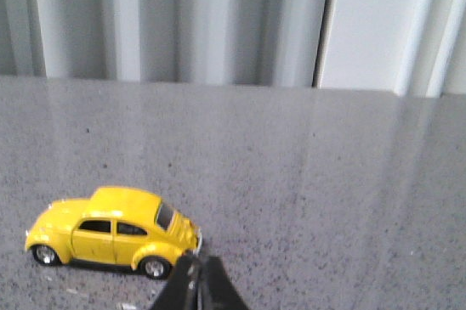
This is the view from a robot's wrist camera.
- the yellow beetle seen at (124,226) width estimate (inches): 1.9
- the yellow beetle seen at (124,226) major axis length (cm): 10.6
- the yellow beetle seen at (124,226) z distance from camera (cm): 24.6
